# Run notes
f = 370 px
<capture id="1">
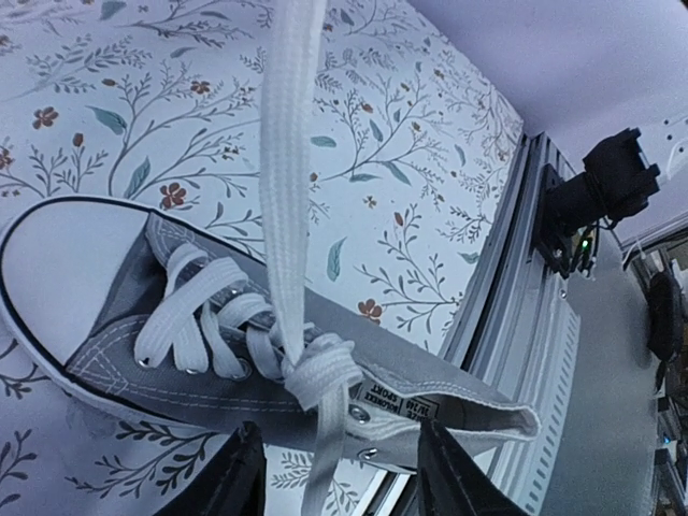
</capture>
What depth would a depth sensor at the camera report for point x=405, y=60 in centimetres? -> 37.8 cm
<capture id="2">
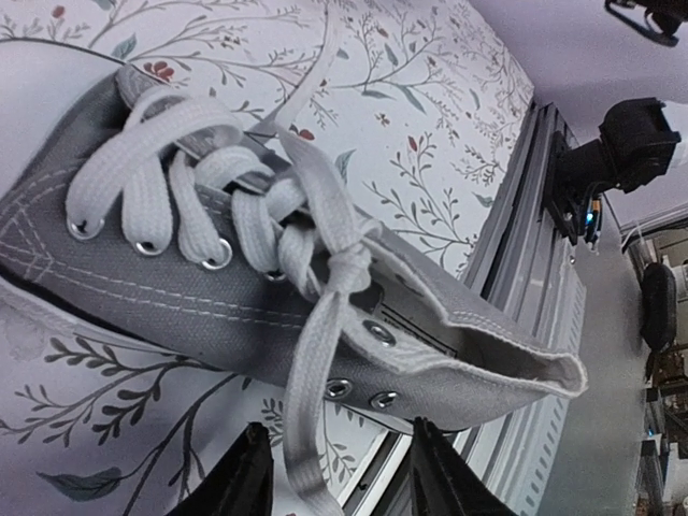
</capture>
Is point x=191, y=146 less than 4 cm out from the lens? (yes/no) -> no
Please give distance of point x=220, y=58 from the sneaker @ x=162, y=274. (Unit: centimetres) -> 12.9 cm
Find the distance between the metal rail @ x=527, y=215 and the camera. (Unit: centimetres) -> 29.8 cm
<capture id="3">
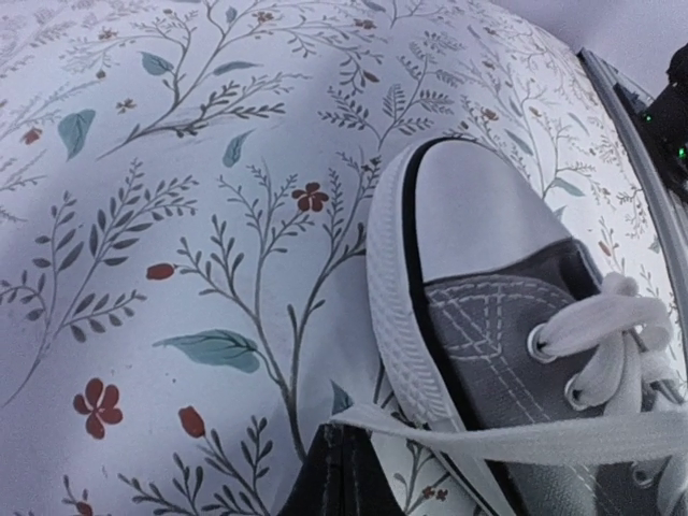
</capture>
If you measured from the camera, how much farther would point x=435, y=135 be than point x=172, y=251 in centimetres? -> 6.5 cm
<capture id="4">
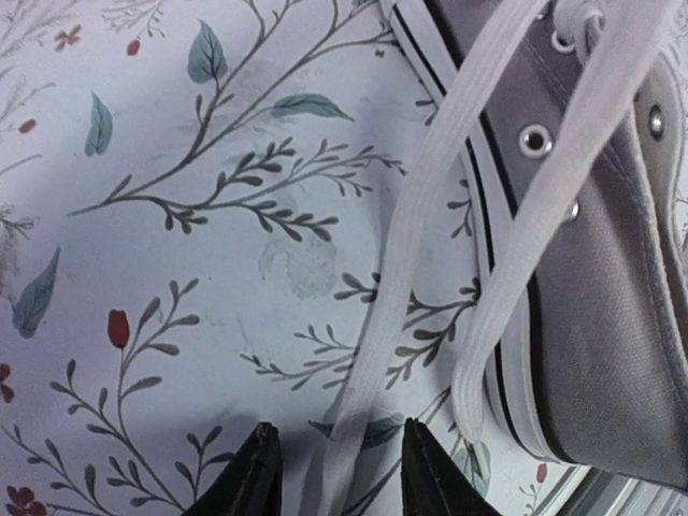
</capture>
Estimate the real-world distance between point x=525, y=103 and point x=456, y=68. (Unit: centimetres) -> 3.0 cm
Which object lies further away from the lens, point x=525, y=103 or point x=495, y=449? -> point x=495, y=449
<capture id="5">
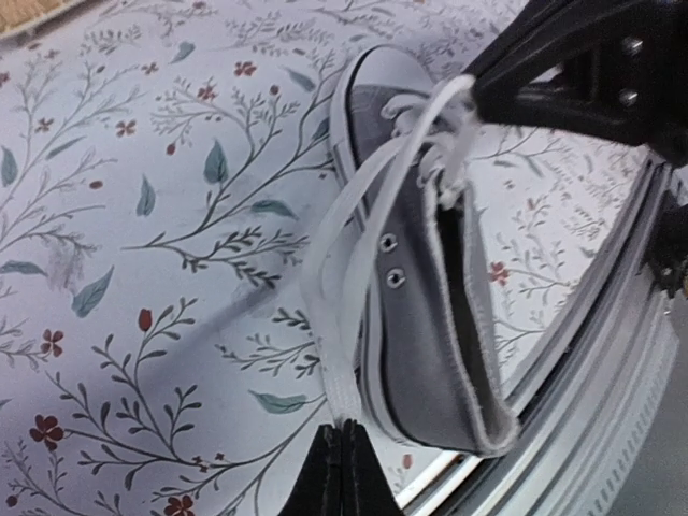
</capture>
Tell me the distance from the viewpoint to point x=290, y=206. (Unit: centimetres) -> 20.6 cm
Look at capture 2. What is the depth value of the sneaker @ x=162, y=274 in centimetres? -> 7.8 cm
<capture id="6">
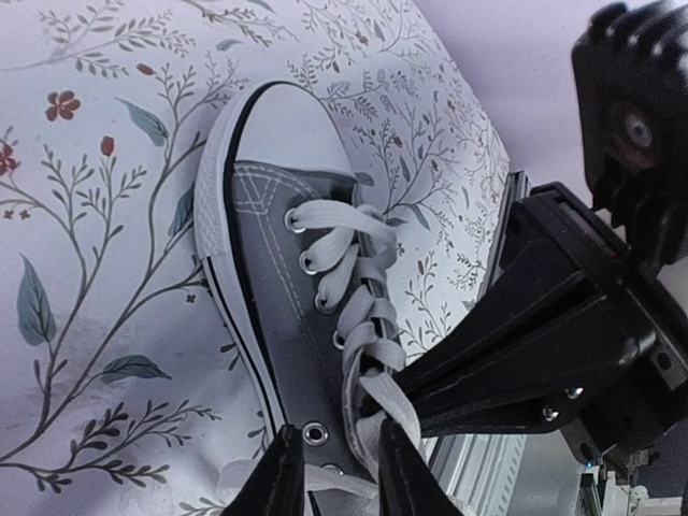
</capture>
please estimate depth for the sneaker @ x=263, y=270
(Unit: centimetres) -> 12.7 cm
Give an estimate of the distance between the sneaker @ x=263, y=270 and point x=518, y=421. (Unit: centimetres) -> 10.6 cm
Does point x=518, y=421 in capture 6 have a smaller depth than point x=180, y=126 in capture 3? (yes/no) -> yes
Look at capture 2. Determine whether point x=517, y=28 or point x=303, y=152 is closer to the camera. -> point x=303, y=152
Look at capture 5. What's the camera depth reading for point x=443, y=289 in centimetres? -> 14.8 cm
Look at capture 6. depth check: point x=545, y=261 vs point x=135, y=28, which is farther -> point x=135, y=28
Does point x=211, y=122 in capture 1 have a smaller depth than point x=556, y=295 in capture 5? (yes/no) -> yes
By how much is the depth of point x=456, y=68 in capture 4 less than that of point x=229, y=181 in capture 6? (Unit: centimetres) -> 3.2 cm
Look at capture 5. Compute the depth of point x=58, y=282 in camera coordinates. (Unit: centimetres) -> 15.2 cm
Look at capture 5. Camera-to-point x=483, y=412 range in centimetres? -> 12.5 cm
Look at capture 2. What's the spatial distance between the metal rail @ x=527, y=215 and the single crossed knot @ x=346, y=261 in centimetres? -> 27.7 cm
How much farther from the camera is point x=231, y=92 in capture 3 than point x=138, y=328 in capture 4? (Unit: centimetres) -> 6.8 cm
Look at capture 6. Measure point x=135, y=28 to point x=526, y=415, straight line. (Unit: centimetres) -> 25.0 cm
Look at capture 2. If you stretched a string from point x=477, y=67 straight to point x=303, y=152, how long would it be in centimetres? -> 35.3 cm
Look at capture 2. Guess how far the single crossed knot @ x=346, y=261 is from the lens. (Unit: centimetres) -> 7.9 cm
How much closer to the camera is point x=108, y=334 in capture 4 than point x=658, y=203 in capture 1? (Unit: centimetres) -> 40.2 cm
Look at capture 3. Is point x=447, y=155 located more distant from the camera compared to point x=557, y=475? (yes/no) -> yes
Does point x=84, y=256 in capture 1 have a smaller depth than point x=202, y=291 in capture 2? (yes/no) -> no
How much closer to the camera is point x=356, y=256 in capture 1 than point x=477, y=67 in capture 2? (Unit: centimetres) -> 11.9 cm
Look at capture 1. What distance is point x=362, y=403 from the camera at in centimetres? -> 12.7 cm
